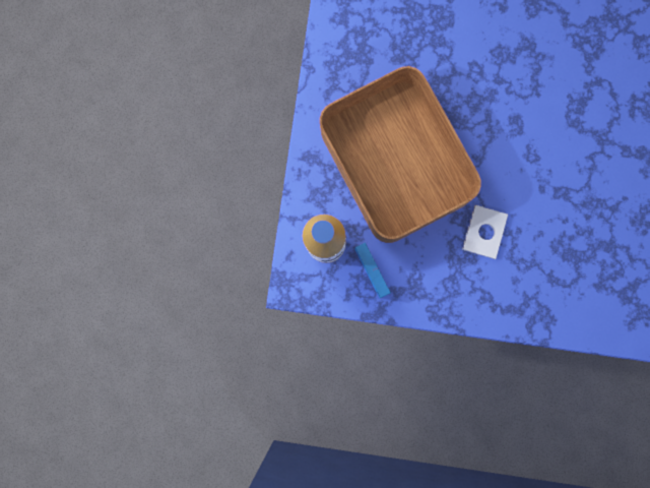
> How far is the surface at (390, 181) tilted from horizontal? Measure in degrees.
0
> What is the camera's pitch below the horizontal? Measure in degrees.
84
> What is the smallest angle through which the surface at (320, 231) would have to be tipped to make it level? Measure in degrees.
0
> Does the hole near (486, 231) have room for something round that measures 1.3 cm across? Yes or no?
Yes
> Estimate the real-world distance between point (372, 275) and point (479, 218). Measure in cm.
19.8
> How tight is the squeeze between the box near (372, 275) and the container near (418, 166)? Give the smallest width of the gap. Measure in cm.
2.1
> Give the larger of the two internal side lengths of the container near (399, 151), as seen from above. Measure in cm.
22.5
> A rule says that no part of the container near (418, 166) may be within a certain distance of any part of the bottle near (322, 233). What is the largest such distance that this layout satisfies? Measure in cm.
4.2
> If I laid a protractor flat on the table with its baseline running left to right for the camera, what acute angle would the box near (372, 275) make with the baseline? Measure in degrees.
64
